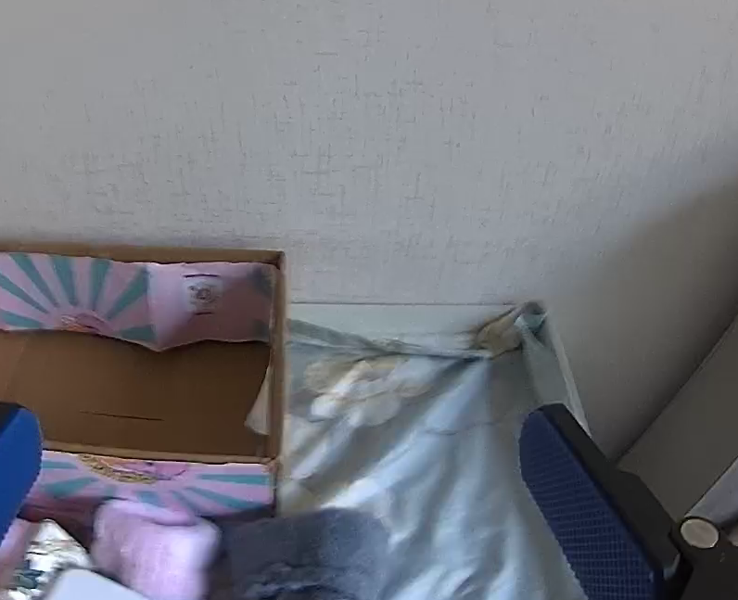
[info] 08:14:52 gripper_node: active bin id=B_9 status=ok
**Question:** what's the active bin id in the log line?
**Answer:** the active bin id is B_9.

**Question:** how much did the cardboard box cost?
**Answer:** can't tell from the photo

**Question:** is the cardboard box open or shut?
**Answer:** open

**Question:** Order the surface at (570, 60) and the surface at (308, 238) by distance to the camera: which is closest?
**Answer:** surface at (570, 60)

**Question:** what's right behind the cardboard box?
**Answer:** a pale textured wall

